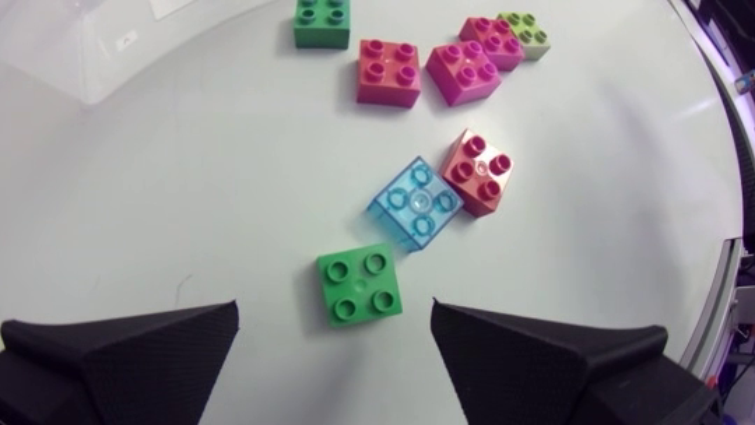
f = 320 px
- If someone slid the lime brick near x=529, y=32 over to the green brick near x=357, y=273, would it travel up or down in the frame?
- Down.
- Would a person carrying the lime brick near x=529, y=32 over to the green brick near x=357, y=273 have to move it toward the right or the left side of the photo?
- Left.
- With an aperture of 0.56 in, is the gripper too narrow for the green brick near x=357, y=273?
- Yes.
